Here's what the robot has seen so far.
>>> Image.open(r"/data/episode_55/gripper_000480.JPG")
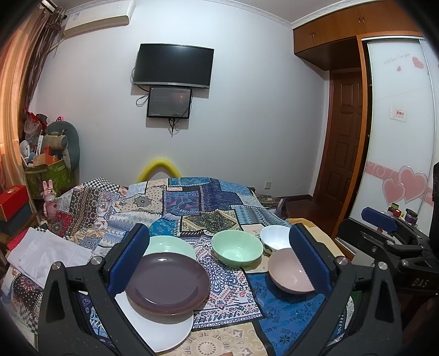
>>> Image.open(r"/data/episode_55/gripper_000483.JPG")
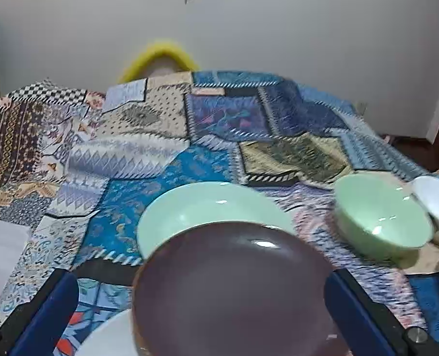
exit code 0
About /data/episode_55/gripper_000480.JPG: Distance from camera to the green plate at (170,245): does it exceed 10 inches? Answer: Yes
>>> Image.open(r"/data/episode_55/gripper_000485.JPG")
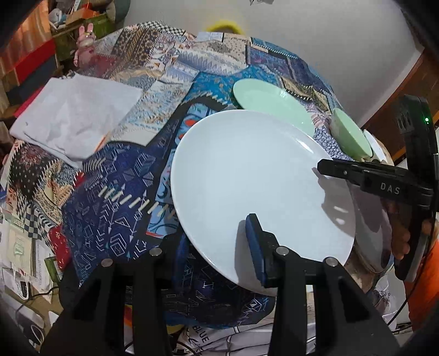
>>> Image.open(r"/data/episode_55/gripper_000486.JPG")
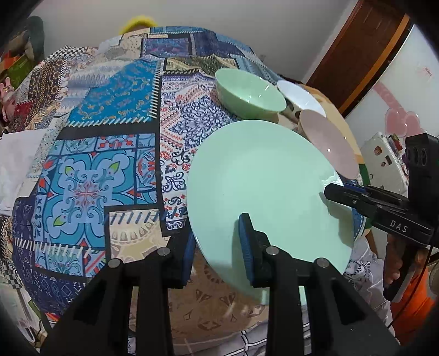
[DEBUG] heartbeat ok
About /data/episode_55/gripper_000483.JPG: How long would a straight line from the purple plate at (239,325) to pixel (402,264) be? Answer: Somewhere around 8.3 inches.
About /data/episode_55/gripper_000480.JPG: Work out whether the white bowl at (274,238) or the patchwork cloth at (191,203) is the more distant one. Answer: Farther: the patchwork cloth
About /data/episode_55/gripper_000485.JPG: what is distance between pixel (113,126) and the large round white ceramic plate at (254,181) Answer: Around 14.1 inches, point to point.
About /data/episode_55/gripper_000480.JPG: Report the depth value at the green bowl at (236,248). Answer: Depth: 18.3 inches.
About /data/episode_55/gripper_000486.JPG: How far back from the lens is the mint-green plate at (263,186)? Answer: 5.9 inches, roughly.
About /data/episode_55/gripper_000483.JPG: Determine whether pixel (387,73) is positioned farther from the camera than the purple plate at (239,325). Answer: Yes
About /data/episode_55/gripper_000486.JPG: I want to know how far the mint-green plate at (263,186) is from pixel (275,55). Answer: Close to 77.3 inches.
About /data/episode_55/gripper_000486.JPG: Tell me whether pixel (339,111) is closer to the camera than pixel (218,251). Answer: No
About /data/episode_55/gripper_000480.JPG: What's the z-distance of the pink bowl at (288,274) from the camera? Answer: I'd say 13.9 inches.
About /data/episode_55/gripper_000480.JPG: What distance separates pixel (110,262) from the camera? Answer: About 2.4 inches from the camera.
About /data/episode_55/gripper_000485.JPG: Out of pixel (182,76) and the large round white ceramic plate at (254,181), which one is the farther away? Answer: Pixel (182,76), it's more distant.
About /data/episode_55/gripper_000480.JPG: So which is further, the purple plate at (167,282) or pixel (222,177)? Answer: I think pixel (222,177).
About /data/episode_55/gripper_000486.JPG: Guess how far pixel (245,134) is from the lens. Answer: I'd estimate 6.4 inches.
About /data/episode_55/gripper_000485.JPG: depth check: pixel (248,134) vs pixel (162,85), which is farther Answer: Farther: pixel (162,85)
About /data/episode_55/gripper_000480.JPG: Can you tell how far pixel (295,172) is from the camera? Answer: Close to 82.3 inches.
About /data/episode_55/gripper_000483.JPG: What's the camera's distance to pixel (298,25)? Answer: Roughly 54.3 inches.
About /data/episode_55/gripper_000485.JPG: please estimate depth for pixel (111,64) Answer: Estimated at 18.0 inches.
